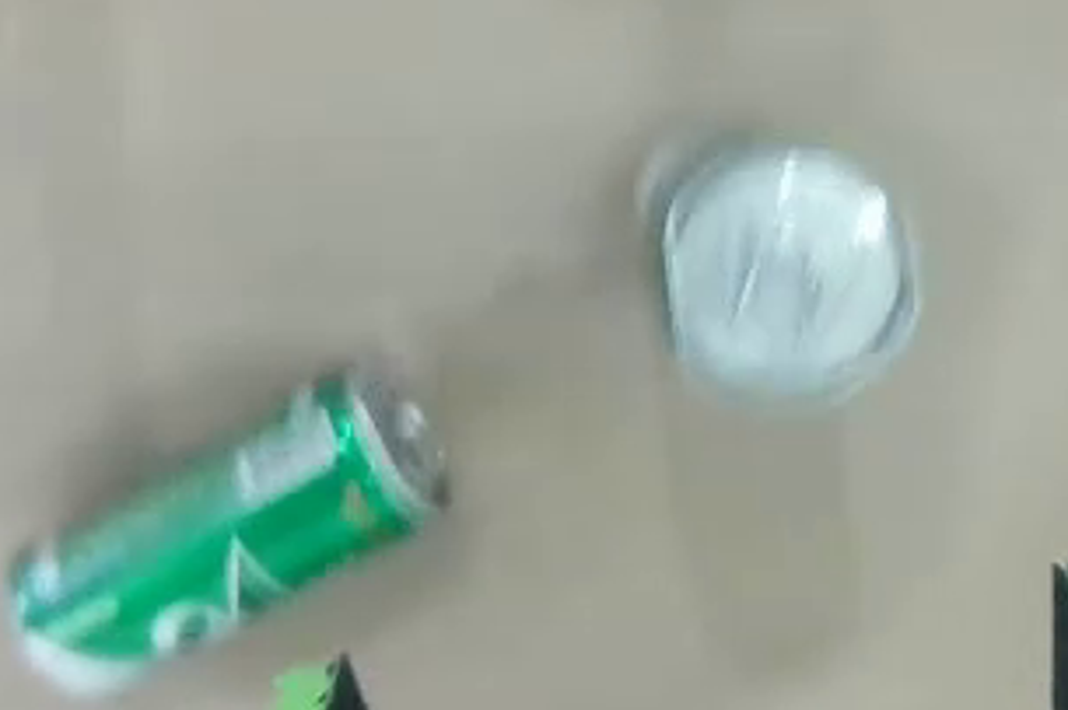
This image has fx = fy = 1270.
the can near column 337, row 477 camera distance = 12.6 inches
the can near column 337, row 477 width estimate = 1.7 inches
